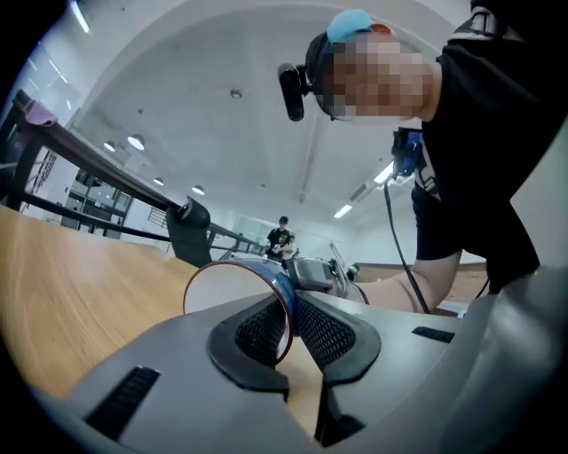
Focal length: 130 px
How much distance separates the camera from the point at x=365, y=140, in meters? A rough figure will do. The distance between the lens and the point at x=365, y=140 is 2.2m.
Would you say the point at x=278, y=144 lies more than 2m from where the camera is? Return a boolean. true
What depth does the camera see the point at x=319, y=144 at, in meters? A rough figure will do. In this image, the depth of the point at x=319, y=144 is roughly 2.7m.
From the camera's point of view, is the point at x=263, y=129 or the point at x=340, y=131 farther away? Of the point at x=340, y=131 and the point at x=263, y=129, the one sitting further away is the point at x=263, y=129.
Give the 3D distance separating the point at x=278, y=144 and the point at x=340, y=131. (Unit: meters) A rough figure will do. The segment joining the point at x=278, y=144 and the point at x=340, y=131 has a length of 1.6m.
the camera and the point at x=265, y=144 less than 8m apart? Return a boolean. true
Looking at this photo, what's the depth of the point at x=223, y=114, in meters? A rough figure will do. The range from the camera to the point at x=223, y=114 is 2.4m.
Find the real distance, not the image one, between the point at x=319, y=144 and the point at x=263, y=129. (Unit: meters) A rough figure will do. The 3D distance between the point at x=319, y=144 and the point at x=263, y=129 comes to 1.4m.
